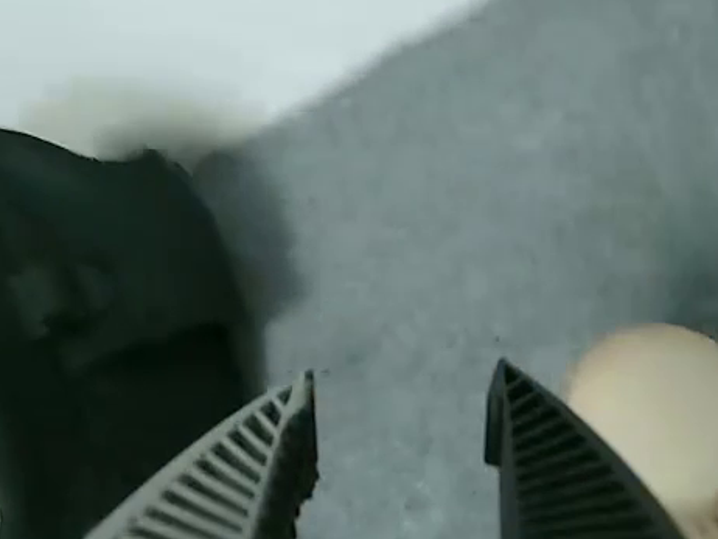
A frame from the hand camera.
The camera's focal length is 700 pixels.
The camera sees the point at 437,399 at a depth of 0.325 metres.
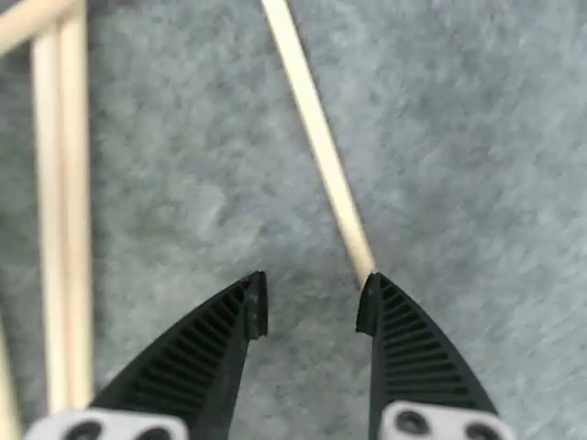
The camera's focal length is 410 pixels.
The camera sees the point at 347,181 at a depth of 0.153 metres.
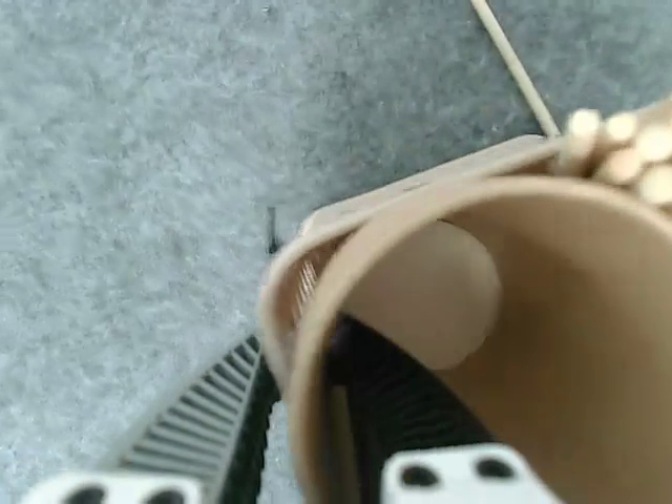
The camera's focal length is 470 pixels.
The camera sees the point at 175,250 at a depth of 0.258 metres.
